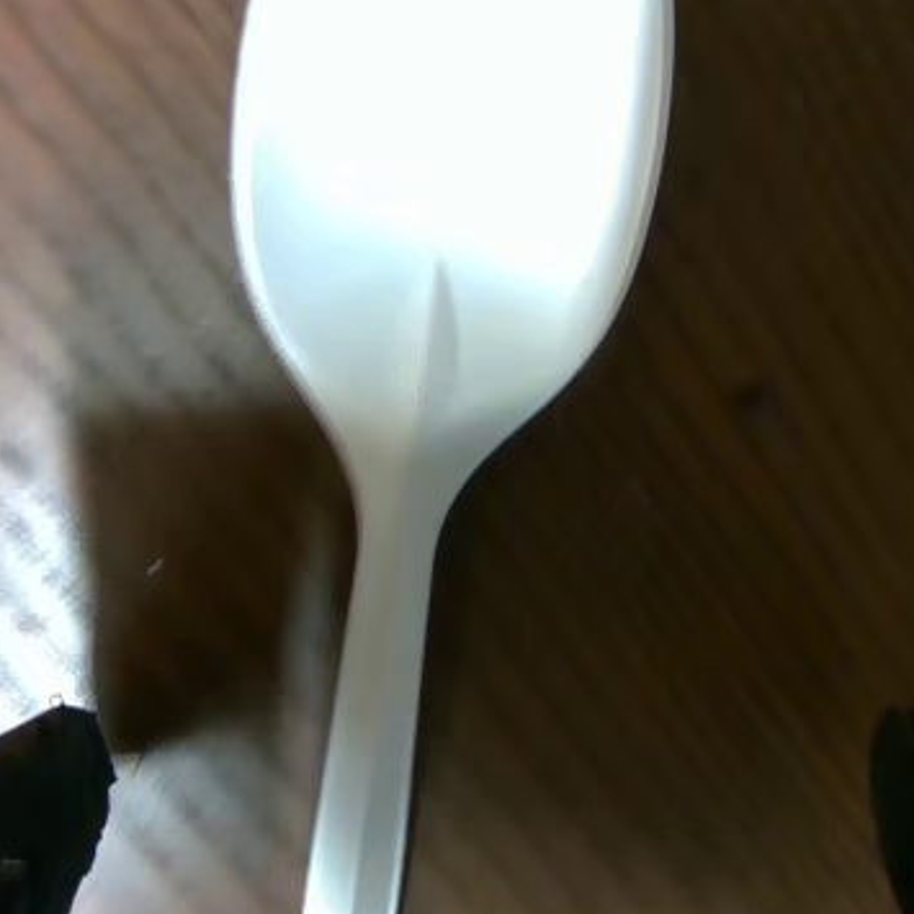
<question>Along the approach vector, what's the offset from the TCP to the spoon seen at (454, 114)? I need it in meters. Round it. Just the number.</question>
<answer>0.01</answer>
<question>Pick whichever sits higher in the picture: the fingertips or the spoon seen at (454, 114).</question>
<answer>The spoon seen at (454, 114).</answer>
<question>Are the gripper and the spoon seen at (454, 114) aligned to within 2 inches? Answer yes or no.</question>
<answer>No.</answer>
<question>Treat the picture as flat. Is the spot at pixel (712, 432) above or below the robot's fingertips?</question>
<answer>Above.</answer>
